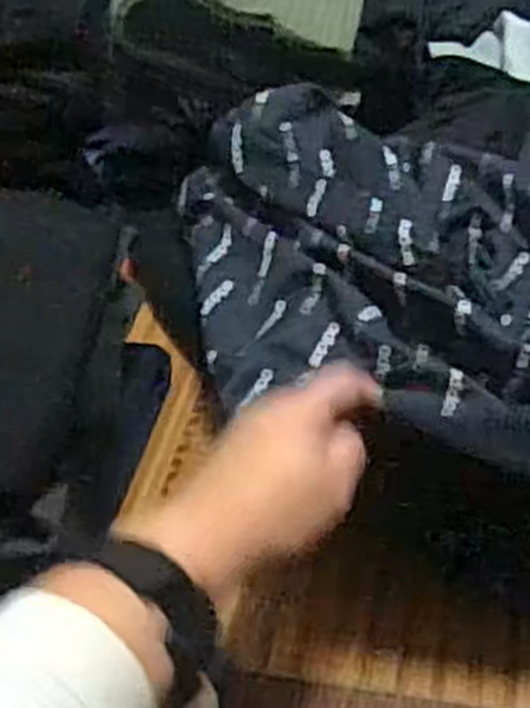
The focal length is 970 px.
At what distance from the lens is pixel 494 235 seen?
709 mm

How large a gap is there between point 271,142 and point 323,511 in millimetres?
388

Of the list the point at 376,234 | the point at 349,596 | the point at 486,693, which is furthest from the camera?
the point at 376,234

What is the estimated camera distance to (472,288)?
0.693 metres

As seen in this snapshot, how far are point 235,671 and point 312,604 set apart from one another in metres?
0.074

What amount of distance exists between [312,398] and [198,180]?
0.368 m

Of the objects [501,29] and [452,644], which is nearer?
[452,644]

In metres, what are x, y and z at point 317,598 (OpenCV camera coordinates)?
(0.034, 0.157, 0.611)

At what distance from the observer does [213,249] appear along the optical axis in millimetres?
756

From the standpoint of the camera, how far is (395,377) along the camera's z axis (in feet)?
2.165

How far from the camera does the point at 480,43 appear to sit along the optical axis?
105.3 centimetres

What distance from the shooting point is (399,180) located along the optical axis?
2.399 feet

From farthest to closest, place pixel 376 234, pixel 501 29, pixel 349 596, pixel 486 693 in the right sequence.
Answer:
pixel 501 29 → pixel 376 234 → pixel 349 596 → pixel 486 693

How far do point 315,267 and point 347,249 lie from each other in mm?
26

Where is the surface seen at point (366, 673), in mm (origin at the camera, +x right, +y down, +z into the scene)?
(61, 192, 565)

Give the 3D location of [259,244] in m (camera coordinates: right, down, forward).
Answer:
(-0.003, -0.080, 0.736)

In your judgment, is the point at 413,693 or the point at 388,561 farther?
the point at 388,561

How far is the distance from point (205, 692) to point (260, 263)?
0.367 m

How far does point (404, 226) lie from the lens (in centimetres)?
67.5

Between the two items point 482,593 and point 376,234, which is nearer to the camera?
point 482,593

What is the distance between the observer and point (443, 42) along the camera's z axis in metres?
1.061

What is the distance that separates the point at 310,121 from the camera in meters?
0.777

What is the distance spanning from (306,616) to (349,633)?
30 mm
